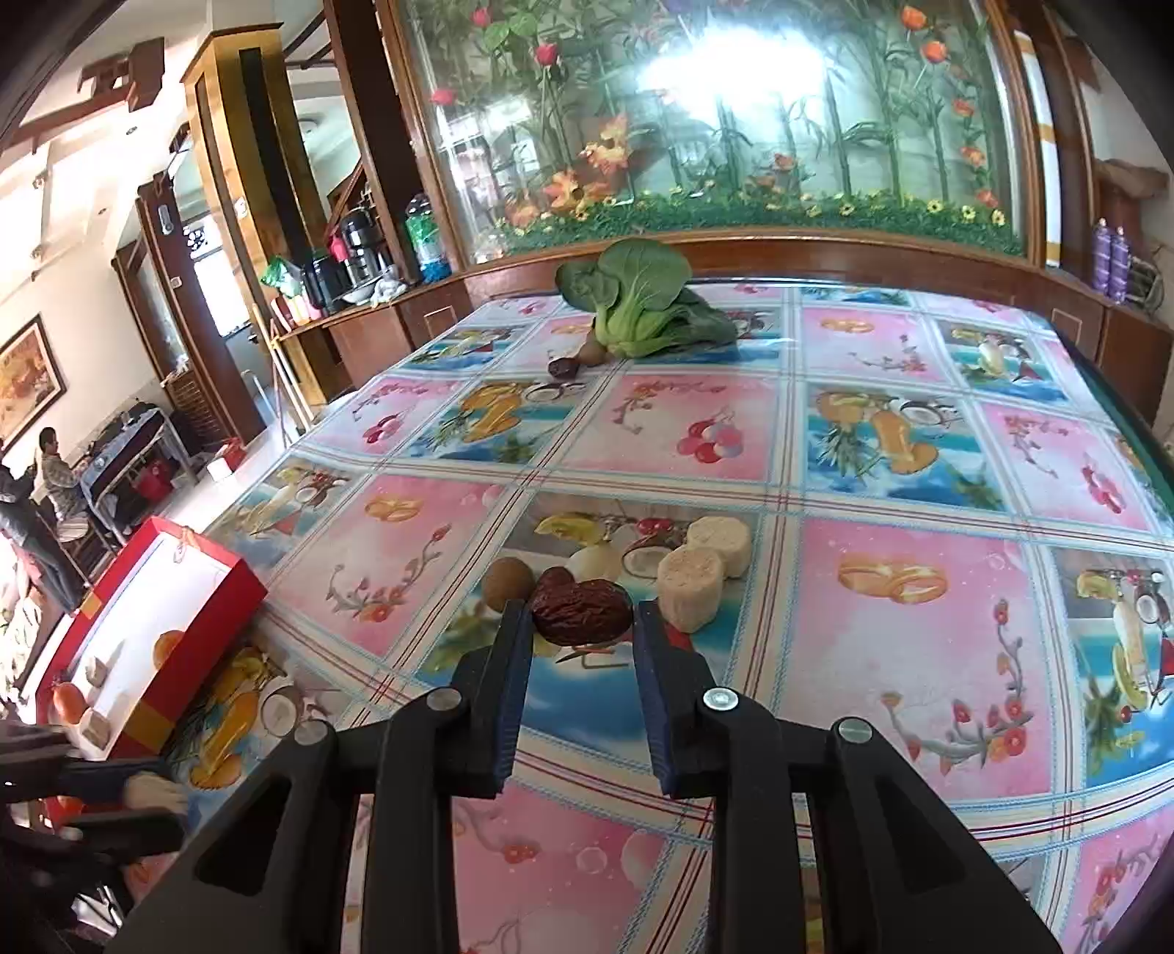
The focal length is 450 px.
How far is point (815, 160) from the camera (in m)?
0.785
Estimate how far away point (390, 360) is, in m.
1.410
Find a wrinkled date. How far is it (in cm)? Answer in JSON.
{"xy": [572, 614], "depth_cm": 11.6}
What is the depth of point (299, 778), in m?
0.052
